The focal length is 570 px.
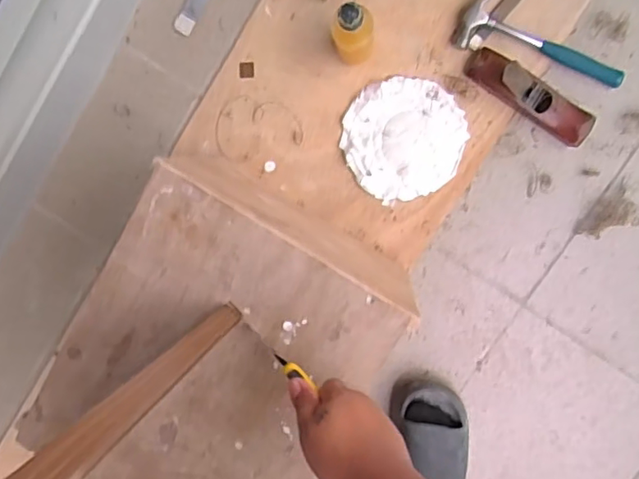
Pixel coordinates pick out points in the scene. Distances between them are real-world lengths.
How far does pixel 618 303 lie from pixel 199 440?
627 millimetres

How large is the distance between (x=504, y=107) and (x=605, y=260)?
0.27 m

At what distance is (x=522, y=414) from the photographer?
2.881 ft

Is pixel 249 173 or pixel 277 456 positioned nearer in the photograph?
pixel 277 456

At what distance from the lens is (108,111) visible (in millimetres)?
882

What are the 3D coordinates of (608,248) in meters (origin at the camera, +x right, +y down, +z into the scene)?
(0.425, 0.014, 0.841)

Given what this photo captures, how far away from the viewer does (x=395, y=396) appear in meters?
0.88

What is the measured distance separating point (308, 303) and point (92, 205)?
506 mm

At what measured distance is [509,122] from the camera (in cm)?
84.4

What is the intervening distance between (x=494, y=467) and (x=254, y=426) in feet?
1.56

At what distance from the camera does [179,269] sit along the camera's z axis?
588 millimetres

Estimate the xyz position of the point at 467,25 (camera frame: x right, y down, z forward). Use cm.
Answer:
(21.2, -30.6, 81.4)

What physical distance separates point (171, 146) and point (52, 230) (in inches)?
9.35

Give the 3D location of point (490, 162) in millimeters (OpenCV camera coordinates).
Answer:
(255, -114, 849)

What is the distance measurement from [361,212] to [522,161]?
25.0 cm

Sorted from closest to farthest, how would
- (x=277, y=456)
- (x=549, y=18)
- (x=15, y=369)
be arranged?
(x=277, y=456), (x=549, y=18), (x=15, y=369)

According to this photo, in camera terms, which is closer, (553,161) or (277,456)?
(277,456)

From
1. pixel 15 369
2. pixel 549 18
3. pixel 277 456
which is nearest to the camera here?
pixel 277 456

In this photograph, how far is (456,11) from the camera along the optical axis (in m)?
0.83

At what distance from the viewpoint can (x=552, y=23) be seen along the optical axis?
0.82 metres

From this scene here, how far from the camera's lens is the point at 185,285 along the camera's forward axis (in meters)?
0.59

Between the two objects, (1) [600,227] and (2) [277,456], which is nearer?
(2) [277,456]

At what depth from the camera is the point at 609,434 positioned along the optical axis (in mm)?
859
